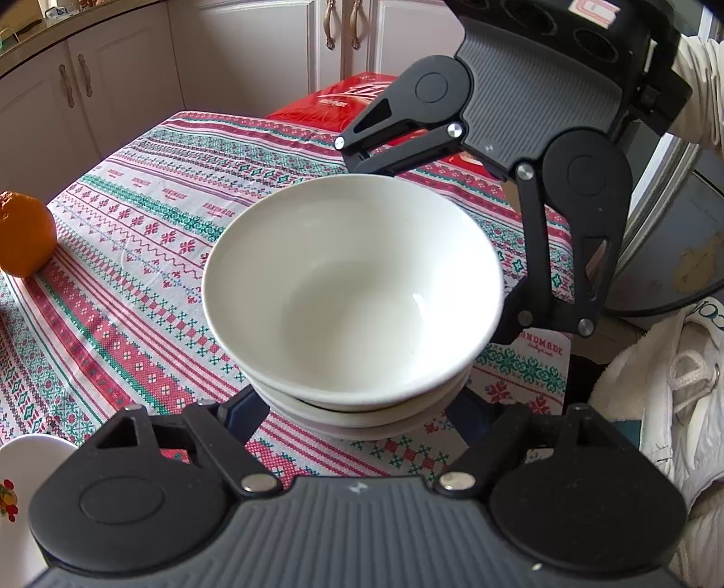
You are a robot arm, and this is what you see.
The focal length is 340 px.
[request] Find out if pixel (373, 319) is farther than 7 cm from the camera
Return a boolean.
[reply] true
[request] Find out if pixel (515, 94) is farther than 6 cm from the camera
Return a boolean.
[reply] true
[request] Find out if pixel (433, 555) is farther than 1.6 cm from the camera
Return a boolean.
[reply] true
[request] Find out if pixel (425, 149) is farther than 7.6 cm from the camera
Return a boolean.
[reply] true
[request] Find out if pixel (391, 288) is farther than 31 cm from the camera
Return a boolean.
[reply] false
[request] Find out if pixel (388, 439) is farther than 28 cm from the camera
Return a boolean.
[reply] false
